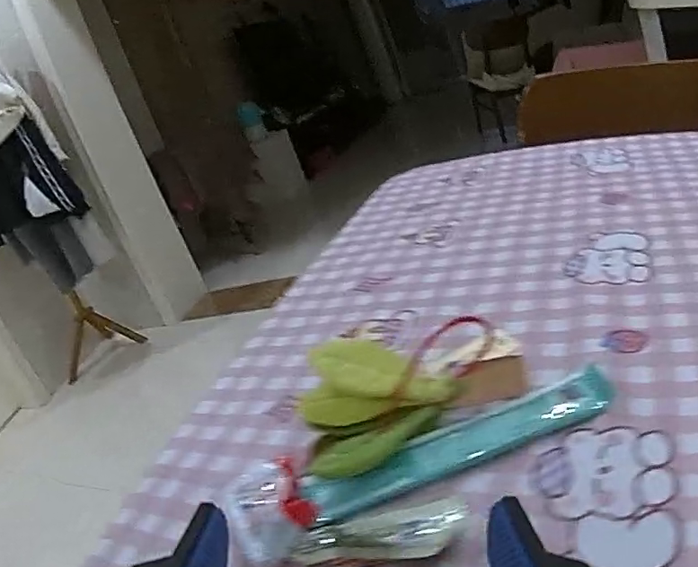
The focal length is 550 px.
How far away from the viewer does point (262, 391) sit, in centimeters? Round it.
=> 36 centimeters or so.
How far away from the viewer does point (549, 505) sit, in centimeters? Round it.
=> 20 centimeters or so.
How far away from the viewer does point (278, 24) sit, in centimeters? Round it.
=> 438 centimeters or so.
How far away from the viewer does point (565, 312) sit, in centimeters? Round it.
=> 32 centimeters or so.
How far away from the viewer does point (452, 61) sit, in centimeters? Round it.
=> 543 centimeters or so.
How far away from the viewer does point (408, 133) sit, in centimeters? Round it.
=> 453 centimeters or so.
